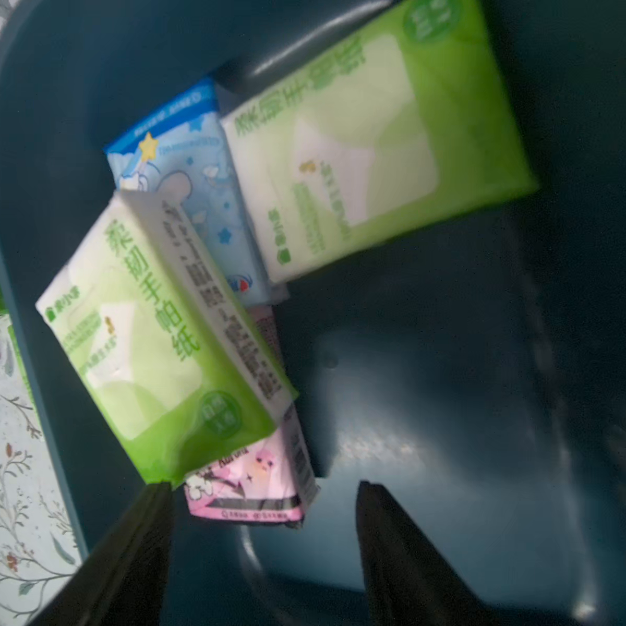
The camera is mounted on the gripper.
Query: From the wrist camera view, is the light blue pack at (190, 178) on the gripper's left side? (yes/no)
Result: yes
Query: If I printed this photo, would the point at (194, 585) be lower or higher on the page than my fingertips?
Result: lower
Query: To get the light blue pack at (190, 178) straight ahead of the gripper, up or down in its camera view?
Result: up
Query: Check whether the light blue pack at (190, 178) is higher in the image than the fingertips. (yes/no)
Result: yes
